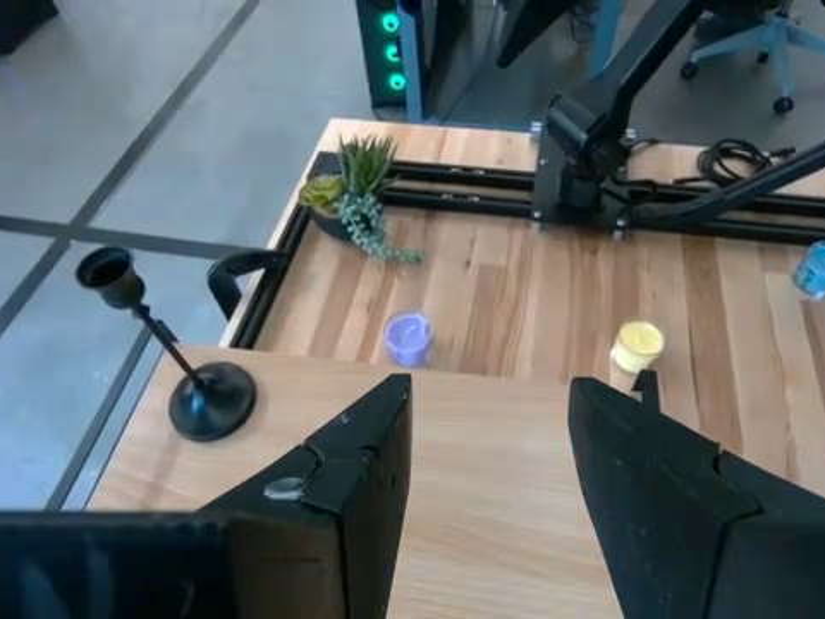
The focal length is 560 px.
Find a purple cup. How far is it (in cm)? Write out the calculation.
Pixel: (409, 325)
Edges: (385, 340), (430, 340)
Apparent size = 430 - 385 = 45 px
Actual size ≈ 4.9 cm
Distance = focal length * actual size / apparent size = 560 * 4.9 / 45 = 61.0 cm
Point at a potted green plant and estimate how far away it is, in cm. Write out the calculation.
Pixel: (341, 196)
Edges: (340, 147), (367, 252)
Apparent size = sqrt((367 - 340)^2 + (252 - 147)^2) = 108 px
Actual size ≈ 13.3 cm
Distance = focal length * actual size / apparent size = 560 * 13.3 / 108 = 69.0 cm
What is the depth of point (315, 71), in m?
2.644
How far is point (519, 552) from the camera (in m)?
0.369
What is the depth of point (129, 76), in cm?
271.8
